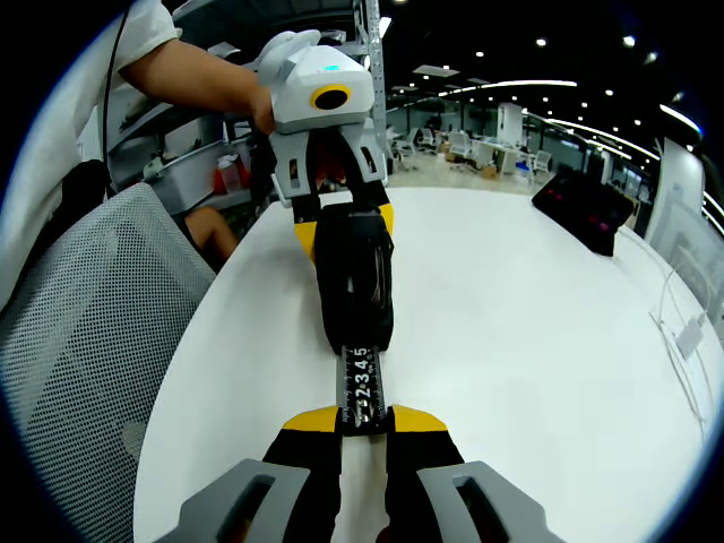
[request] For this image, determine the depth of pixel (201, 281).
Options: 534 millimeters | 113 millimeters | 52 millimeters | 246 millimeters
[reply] 246 millimeters
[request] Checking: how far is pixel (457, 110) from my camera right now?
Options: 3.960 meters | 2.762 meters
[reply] 3.960 meters
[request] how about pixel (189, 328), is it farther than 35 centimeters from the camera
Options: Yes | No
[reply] No
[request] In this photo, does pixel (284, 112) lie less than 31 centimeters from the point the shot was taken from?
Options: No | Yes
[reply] Yes
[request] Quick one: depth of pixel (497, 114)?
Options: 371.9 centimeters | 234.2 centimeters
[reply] 371.9 centimeters
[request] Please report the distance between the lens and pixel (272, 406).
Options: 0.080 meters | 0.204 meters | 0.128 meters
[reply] 0.128 meters
